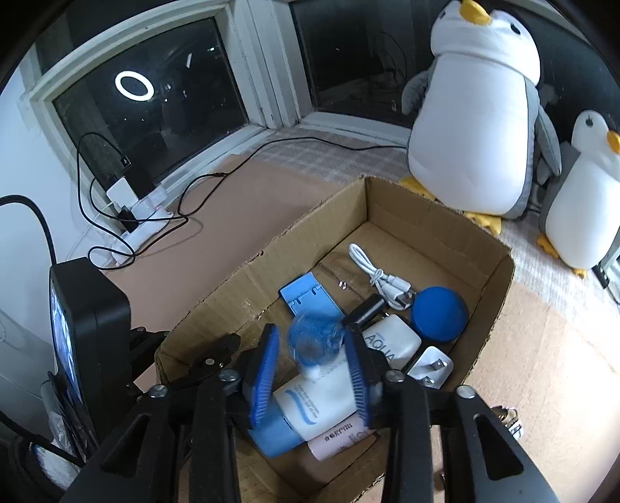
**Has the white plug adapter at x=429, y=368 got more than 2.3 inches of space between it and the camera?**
yep

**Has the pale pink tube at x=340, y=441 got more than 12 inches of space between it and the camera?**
nope

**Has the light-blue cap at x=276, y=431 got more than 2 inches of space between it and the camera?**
yep

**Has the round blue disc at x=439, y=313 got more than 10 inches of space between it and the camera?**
nope

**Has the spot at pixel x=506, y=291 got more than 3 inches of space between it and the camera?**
yep

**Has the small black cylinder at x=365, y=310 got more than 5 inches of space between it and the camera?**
yep

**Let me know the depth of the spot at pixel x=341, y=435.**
Depth: 5.2 inches.

